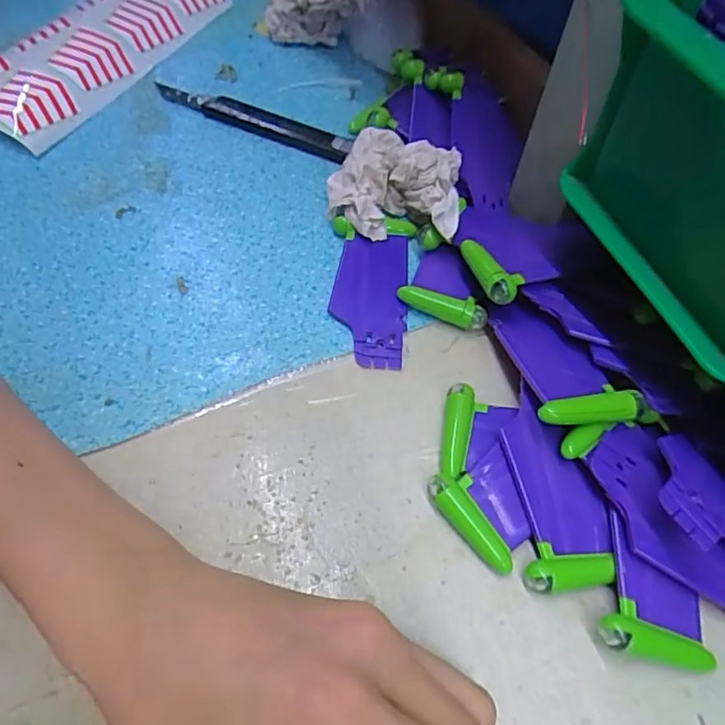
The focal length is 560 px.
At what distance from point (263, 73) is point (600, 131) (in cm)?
26.3

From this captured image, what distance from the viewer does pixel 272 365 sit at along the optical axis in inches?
10.45

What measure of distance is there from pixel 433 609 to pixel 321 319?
141 mm

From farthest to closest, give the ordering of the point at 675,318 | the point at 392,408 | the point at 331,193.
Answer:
the point at 331,193
the point at 392,408
the point at 675,318

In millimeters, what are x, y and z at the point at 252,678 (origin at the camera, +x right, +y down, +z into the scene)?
(-30, 85, 151)

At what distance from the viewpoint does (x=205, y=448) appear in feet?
0.80

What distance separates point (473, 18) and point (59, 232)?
265 mm

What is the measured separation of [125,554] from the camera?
18.2cm

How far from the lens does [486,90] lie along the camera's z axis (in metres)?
0.34

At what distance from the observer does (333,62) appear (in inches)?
15.66

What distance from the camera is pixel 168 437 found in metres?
0.24

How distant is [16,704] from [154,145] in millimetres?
288

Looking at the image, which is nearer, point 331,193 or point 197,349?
point 197,349

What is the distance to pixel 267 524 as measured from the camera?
0.23 metres

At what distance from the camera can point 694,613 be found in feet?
0.69

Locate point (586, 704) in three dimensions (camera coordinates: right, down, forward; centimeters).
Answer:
(7.9, 12.1, 19.8)

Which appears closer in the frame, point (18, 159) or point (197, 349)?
point (197, 349)

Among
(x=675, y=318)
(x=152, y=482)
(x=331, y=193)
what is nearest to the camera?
(x=675, y=318)

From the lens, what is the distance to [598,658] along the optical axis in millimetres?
206

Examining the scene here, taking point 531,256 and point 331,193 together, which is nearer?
point 531,256

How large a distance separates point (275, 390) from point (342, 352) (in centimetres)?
3.7

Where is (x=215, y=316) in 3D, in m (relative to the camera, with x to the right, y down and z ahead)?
(-0.073, -0.023, 0.277)

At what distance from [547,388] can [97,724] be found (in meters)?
0.21
